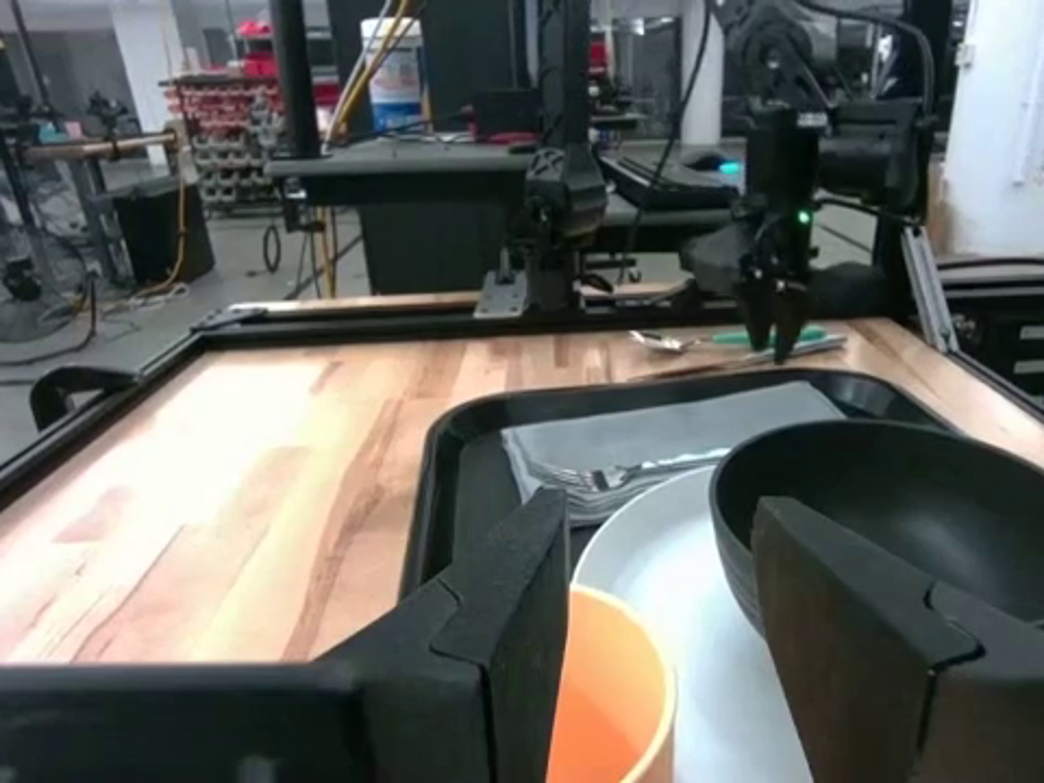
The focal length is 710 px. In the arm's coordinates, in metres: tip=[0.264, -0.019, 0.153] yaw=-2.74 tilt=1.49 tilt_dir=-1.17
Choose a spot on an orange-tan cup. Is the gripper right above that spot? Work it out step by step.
Orange-tan cup: pixel (618, 699)
Spot straight below the gripper: below the image
Gap right in the image ≈ -0.007 m
Gap up in the image ≈ 0.067 m
Image right, in the arm's axes = (cos(yaw), sin(yaw)) = (cos(-2.74), sin(-2.74)) = (-0.920, -0.391)
Image up, in the arm's axes = (-sin(yaw), cos(yaw)) = (0.391, -0.920)
Move = gap right × image right + gap up × image up = -0.007 × (-0.920, -0.391) + 0.067 × (0.391, -0.920) = (0.033, -0.059) m
New position = tip + move = (0.264, -0.019) + (0.033, -0.059) = (0.297, -0.078) m
Length of the move = √(0.033² + (-0.059)²) = 0.068 m
Lined up (within 0.02 m)? 0.068 ≥ 0.02, so no
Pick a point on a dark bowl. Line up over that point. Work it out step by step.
Dark bowl: pixel (951, 501)
Spot straight below the gripper: below the image
Gap right in the image ≈ 0.155 m
Gap up in the image ≈ 0.194 m
Image right, in the arm's axes = (cos(yaw), sin(yaw)) = (cos(-2.74), sin(-2.74)) = (-0.920, -0.391)
Image up, in the arm's axes = (-sin(yaw), cos(yaw)) = (0.391, -0.920)
Move = gap right × image right + gap up × image up = 0.155 × (-0.920, -0.391) + 0.194 × (0.391, -0.920) = (-0.067, -0.239) m
New position = tip + move = (0.264, -0.019) + (-0.067, -0.239) = (0.197, -0.258) m
Length of the move = √((-0.067)² + (-0.239)²) = 0.248 m
Already lined up (within 0.02 m)? 0.248 ≥ 0.02, so no
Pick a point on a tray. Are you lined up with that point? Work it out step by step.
Tray: pixel (468, 492)
Spot straight below the gripper: below the image
Gap right in the image ≈ -0.101 m
Gap up in the image ≈ 0.307 m
Image right, in the arm's axes = (cos(yaw), sin(yaw)) = (cos(-2.74), sin(-2.74)) = (-0.920, -0.391)
Image up, in the arm's axes = (-sin(yaw), cos(yaw)) = (0.391, -0.920)
Move = gap right × image right + gap up × image up = -0.101 × (-0.920, -0.391) + 0.307 × (0.391, -0.920) = (0.213, -0.243) m
New position = tip + move = (0.264, -0.019) + (0.213, -0.243) = (0.477, -0.262) m
Length of the move = √(0.213² + (-0.243)²) = 0.323 m
Lined up (within 0.02 m)? 0.323 ≥ 0.02, so no
